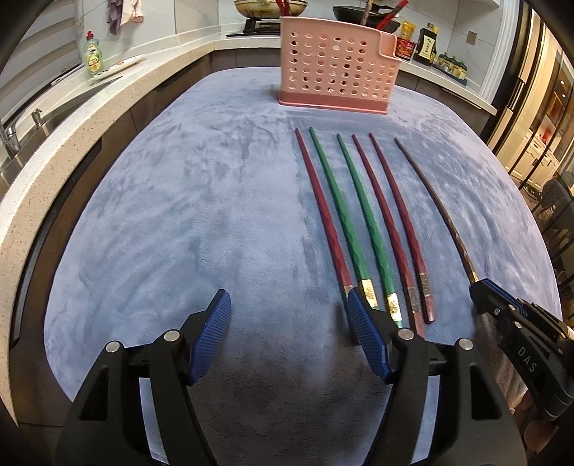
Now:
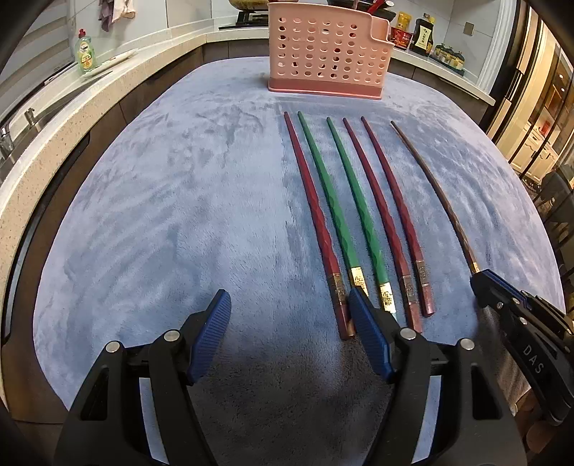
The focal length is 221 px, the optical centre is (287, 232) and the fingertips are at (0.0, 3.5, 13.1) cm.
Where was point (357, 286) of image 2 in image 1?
[368, 296]
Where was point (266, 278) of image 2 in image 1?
[285, 289]
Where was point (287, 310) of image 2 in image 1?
[305, 319]
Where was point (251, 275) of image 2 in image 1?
[271, 286]
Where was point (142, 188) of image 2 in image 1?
[159, 199]
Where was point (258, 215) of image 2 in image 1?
[276, 230]
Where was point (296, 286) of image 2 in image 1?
[313, 296]
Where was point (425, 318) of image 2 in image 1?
[427, 325]
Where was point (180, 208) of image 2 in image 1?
[201, 221]
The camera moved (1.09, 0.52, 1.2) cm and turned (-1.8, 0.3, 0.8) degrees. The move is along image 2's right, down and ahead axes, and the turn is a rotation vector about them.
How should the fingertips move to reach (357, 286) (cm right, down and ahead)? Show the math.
Match in image 1: (368, 296)
Lens distortion: too large to triangulate
Depth by eye: about 11.6 cm
Right of the camera: about 3.9 cm
Down from the camera: about 3.0 cm
Offset = (right, down, depth) - fingertips = (3.9, 3.0, 11.6) - (0.0, 3.5, 13.1) = (3.9, -0.5, -1.5) cm
Would closing now pinch that exact spot? maybe
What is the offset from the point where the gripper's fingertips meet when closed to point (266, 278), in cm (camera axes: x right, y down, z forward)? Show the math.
Match in image 1: (285, 289)
Lens distortion: small
Corrected for the turn = (285, 289) rotated by (1.8, -0.3, -0.8) degrees = (285, 282)
Disparity in x = 285 - 266 = 19 px
Pixels from centre = 285 - 287 = -2 px
Depth = (focal length * move right - pixels from centre * move ahead) / disparity = (221 * 1.09 - (-2) * 1.2) / 19 = (240.89 - (-2.4)) / 19 = 243.29 / 19 = 12.8 cm
Right of the camera = (x - centre x) * depth / focal length = (266 - 287) * 12.8 / 221 = -1.2 cm
Down from the camera = (y - centre y) * depth / focal length = (278 - 232) * 12.8 / 221 = 2.7 cm
Offset = (right, down, depth) - fingertips = (-1.2, 2.7, 12.8) - (0.0, 3.5, 13.1) = (-1.2, -0.8, -0.3) cm
Would closing now pinch that exact spot? yes
